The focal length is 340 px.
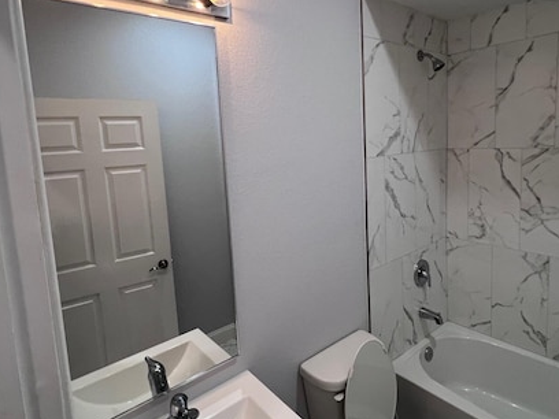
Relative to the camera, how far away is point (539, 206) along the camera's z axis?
169 centimetres

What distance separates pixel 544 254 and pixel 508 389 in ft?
2.70

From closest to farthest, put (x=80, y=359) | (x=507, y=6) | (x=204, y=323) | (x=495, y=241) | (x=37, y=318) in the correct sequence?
1. (x=37, y=318)
2. (x=80, y=359)
3. (x=204, y=323)
4. (x=507, y=6)
5. (x=495, y=241)

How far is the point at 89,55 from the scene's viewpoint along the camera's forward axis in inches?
36.3

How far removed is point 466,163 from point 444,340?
3.47 ft

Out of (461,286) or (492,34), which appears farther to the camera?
(461,286)

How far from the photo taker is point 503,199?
1.81m

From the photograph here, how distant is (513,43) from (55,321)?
7.00 ft

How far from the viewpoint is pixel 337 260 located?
1558 millimetres

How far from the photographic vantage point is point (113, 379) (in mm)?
1105

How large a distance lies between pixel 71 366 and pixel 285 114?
100cm

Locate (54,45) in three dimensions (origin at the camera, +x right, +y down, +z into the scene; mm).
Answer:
(-569, -422, 875)

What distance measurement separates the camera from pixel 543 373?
1830 mm

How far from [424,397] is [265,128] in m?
1.50

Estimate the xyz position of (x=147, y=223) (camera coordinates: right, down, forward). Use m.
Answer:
(-0.40, 0.04, 1.11)

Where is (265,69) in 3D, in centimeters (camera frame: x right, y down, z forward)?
(-5, -51, 119)

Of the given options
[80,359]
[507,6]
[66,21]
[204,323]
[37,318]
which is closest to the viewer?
[37,318]

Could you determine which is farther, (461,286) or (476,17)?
(461,286)

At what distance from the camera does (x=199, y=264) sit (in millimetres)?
1206

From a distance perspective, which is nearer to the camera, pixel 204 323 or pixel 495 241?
pixel 204 323

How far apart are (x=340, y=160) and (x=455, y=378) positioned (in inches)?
62.2

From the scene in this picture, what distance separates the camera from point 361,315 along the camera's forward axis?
67.7 inches

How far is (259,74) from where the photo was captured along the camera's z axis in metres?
1.18
